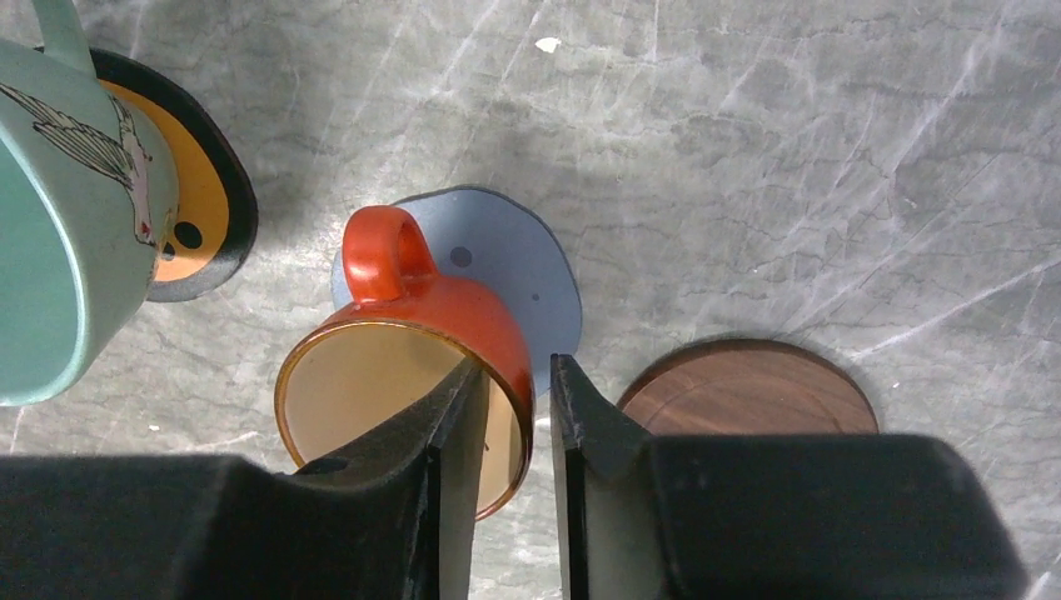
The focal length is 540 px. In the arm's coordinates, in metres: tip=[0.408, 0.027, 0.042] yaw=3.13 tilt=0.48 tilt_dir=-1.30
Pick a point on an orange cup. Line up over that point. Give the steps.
Orange cup: pixel (414, 339)
Spot straight below the gripper: (519, 365)
Error right in the picture ≈ -0.021 m
Error up in the picture ≈ 0.017 m
Picture right, in the arm's axes = (cos(yaw), sin(yaw)) = (cos(3.13), sin(3.13)) = (-1.000, 0.012)
Picture up, in the arm's axes = (-sin(yaw), cos(yaw)) = (-0.012, -1.000)
Move = error right × picture right + error up × picture up = -0.021 × (-1.000, 0.012) + 0.017 × (-0.012, -1.000) = (0.021, -0.017) m
Target = tip + move = (0.408, 0.027) + (0.021, -0.017) = (0.429, 0.010) m
Distance to move = √(0.021² + (-0.017)²) = 0.027 m
Lined up before moving (within 0.02 m)? 0.027 ≥ 0.02, so no
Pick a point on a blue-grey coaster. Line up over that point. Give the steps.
Blue-grey coaster: pixel (526, 268)
Spot straight below the gripper: (519, 365)
Error right in the picture ≈ -0.003 m
Error up in the picture ≈ 0.017 m
Picture right, in the arm's axes = (cos(yaw), sin(yaw)) = (cos(3.13), sin(3.13)) = (-1.000, 0.012)
Picture up, in the arm's axes = (-sin(yaw), cos(yaw)) = (-0.012, -1.000)
Move = error right × picture right + error up × picture up = -0.003 × (-1.000, 0.012) + 0.017 × (-0.012, -1.000) = (0.003, -0.017) m
Target = tip + move = (0.408, 0.027) + (0.003, -0.017) = (0.411, 0.010) m
Distance to move = √(0.003² + (-0.017)²) = 0.017 m
Lined up before moving (within 0.02 m)? 0.017 < 0.02, so yes
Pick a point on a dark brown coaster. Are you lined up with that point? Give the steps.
Dark brown coaster: pixel (751, 389)
Spot straight below the gripper: (519, 365)
Error right in the picture ≈ 0.069 m
Error up in the picture ≈ -0.020 m
Picture right, in the arm's axes = (cos(yaw), sin(yaw)) = (cos(3.13), sin(3.13)) = (-1.000, 0.012)
Picture up, in the arm's axes = (-sin(yaw), cos(yaw)) = (-0.012, -1.000)
Move = error right × picture right + error up × picture up = 0.069 × (-1.000, 0.012) + (-0.020) × (-0.012, -1.000) = (-0.069, 0.021) m
Target = tip + move = (0.408, 0.027) + (-0.069, 0.021) = (0.339, 0.048) m
Distance to move = √((-0.069)² + 0.021²) = 0.072 m
Lined up (within 0.02 m)? 0.072 ≥ 0.02, so no
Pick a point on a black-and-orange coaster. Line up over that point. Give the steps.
Black-and-orange coaster: pixel (202, 201)
Spot straight below the gripper: (519, 365)
Error right in the picture ≈ -0.108 m
Error up in the picture ≈ 0.036 m
Picture right, in the arm's axes = (cos(yaw), sin(yaw)) = (cos(3.13), sin(3.13)) = (-1.000, 0.012)
Picture up, in the arm's axes = (-sin(yaw), cos(yaw)) = (-0.012, -1.000)
Move = error right × picture right + error up × picture up = -0.108 × (-1.000, 0.012) + 0.036 × (-0.012, -1.000) = (0.108, -0.037) m
Target = tip + move = (0.408, 0.027) + (0.108, -0.037) = (0.516, -0.010) m
Distance to move = √(0.108² + (-0.037)²) = 0.114 m
Lined up before moving (within 0.02 m)? 0.114 ≥ 0.02, so no
